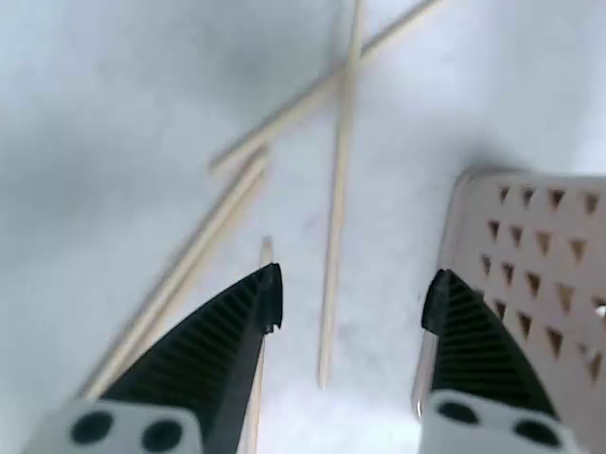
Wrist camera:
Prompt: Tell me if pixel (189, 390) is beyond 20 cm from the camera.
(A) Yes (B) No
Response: B

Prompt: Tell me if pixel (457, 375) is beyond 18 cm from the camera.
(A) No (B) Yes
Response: A

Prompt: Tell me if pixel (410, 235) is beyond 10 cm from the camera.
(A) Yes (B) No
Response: A

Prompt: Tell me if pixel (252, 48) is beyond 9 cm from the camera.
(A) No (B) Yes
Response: B

